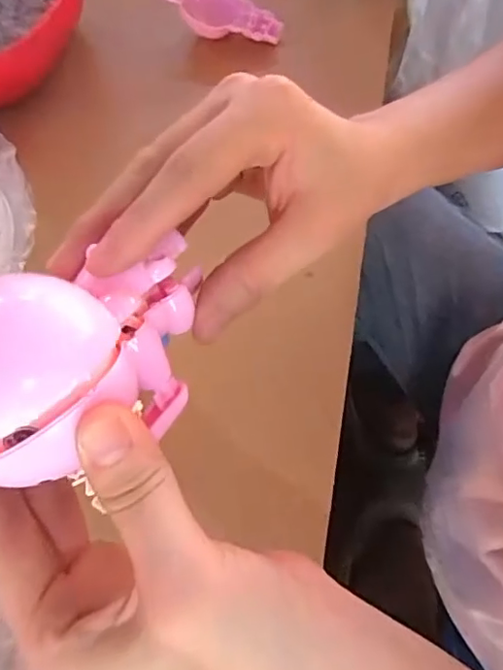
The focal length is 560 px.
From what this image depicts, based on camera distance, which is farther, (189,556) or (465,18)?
(465,18)

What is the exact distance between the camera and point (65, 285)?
171 mm

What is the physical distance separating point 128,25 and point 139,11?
0.018m

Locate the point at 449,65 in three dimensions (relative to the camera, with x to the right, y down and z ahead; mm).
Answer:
(263, -359, 714)

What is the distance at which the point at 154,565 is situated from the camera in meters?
0.146

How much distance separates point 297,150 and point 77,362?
102mm

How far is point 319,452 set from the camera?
34.6cm

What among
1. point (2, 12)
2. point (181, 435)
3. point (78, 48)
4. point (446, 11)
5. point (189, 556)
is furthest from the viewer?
point (446, 11)

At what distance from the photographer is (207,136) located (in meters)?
0.176

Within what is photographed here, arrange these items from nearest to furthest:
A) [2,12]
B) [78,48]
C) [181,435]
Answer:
1. [181,435]
2. [2,12]
3. [78,48]

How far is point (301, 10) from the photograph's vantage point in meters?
0.500

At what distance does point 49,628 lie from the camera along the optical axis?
164 millimetres

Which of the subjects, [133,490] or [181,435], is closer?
[133,490]

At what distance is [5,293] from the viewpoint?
0.162 meters

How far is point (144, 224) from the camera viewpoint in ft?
0.567

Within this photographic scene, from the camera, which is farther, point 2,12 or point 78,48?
point 78,48

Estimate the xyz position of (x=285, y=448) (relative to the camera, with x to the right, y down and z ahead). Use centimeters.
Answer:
(2.1, 6.8, 34.8)

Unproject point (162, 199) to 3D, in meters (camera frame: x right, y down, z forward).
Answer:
(-0.028, -0.043, 0.173)

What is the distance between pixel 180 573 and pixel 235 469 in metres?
0.199

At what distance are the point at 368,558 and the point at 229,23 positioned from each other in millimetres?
565

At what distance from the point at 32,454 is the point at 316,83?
457 mm

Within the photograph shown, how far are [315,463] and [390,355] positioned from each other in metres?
0.194

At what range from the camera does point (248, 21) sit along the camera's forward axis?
1.588 ft
